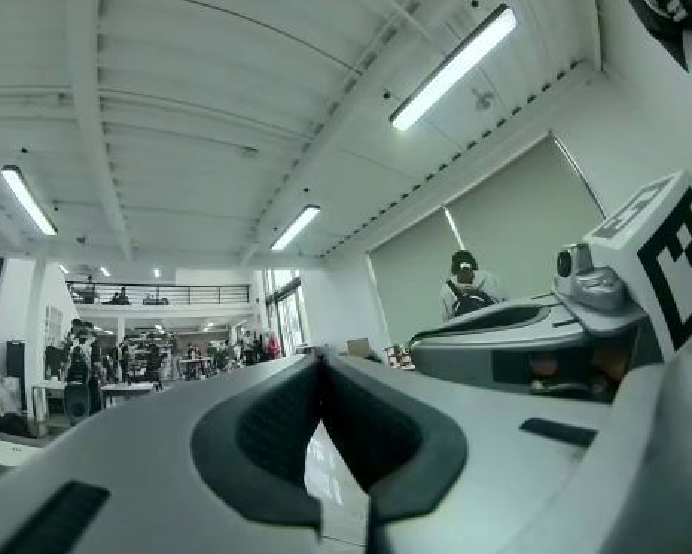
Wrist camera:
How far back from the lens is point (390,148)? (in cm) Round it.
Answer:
241 centimetres.
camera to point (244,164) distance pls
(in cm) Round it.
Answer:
205 centimetres.
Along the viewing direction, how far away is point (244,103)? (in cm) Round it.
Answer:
140 centimetres.
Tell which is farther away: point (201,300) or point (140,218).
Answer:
Point (201,300).
